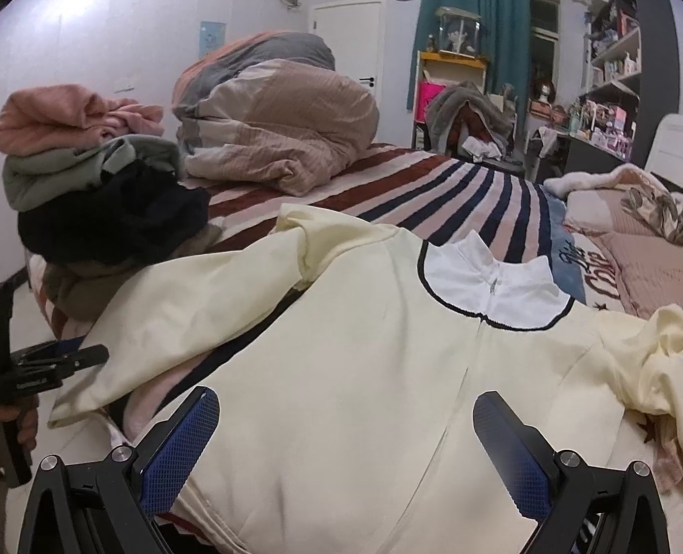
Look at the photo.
Prompt: Which is the more distant of pixel (290, 476) and the cream zip jacket seen at (376, 388)?
Response: cream zip jacket seen at (376, 388)

Prompt: Would you say the bundled duvet seen at (278, 123) is behind pixel (351, 169), depth-wise, from the camera's view? Answer yes or no.
Response: no

Prompt: What distance separates pixel (432, 492) from the camera? Answer in inches. Roughly is fine.
Response: 6

Prompt: Tell me the distance from the viewpoint to pixel (329, 100). Answer in inches. Roughly is fine.
Response: 27

